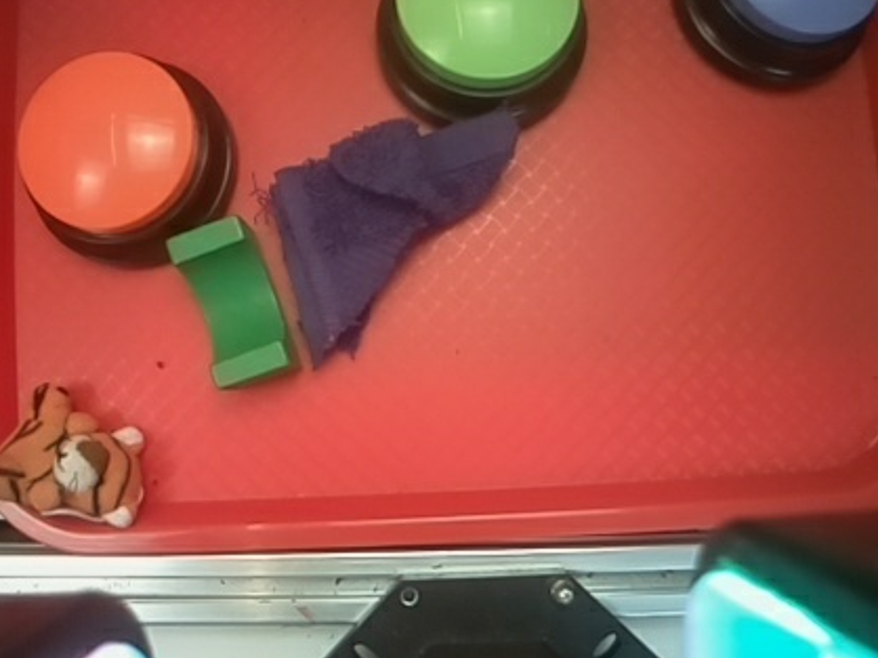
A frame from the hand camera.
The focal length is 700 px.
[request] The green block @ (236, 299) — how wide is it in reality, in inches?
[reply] 1.2
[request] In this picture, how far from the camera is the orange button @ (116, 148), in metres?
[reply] 0.251
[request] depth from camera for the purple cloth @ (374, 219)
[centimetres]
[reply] 26.8
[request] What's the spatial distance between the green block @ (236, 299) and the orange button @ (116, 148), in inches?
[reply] 2.8
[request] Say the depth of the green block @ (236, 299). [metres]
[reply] 0.271
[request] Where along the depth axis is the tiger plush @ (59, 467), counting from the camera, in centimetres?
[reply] 25.8
